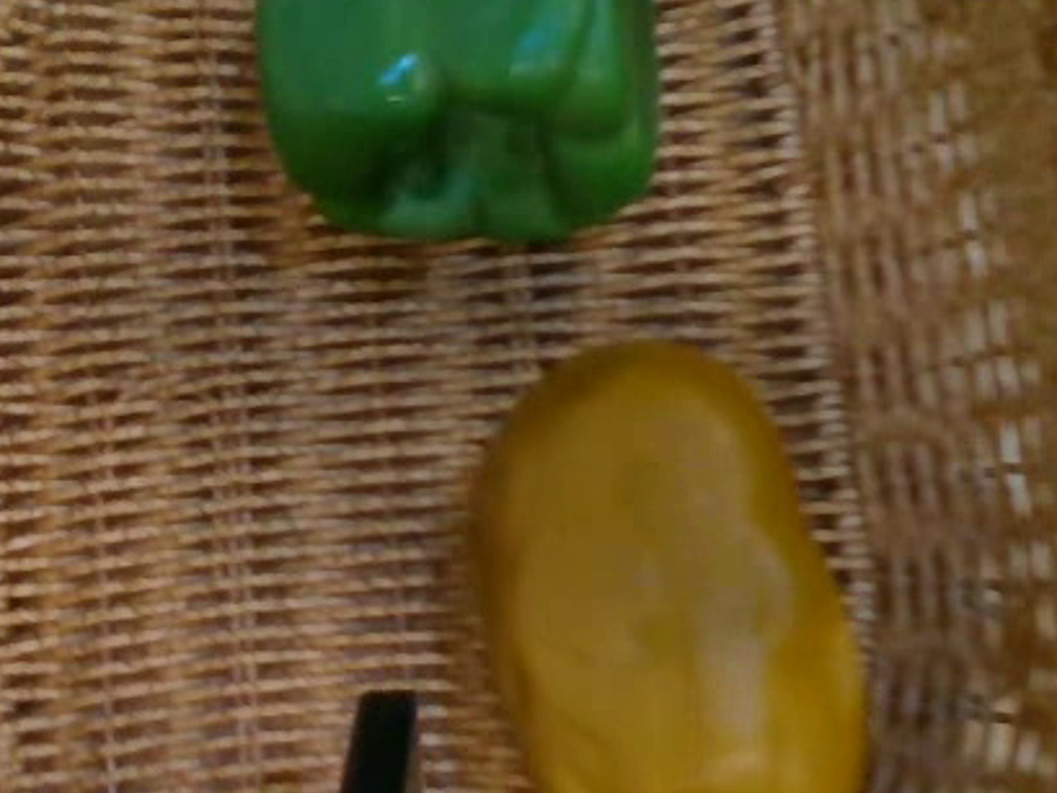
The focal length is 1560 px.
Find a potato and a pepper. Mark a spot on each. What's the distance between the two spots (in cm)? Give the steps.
Potato: pixel (675, 618), depth ≈ 24.2 cm
Pepper: pixel (456, 37), depth ≈ 25.6 cm
Difference across the image ≈ 10.0 cm
Depth difference = 25.6 - 24.2 = 1.4 cm
Straight-line distance = √(difference across the image² + depth difference²) = √(10.0² + 1.4²) = 10.1 cm
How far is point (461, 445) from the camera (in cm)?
30.9
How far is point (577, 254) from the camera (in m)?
0.316
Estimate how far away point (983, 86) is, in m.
0.285
